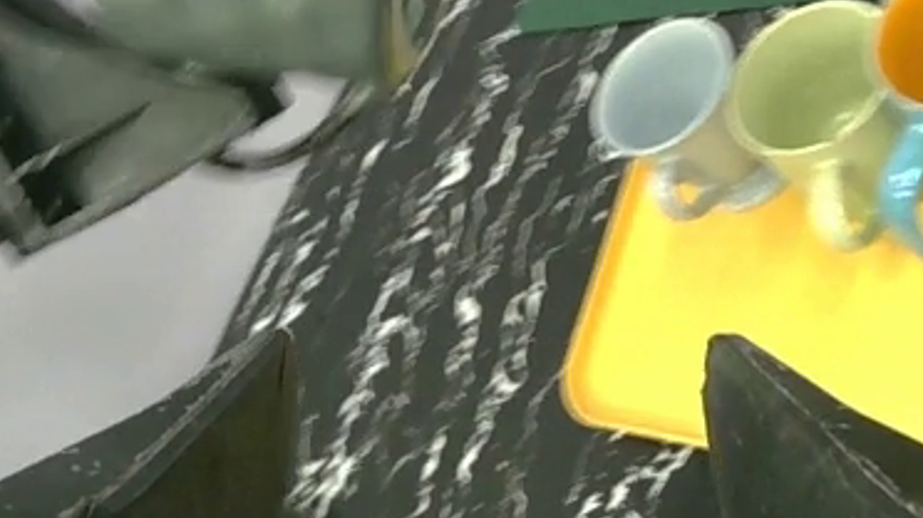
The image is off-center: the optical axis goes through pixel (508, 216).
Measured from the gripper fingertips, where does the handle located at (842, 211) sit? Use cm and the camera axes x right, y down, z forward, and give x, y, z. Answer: 15.4, -2.1, 29.4
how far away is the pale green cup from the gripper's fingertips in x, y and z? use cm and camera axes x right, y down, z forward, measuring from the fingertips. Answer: 16.7, -7.6, 38.3
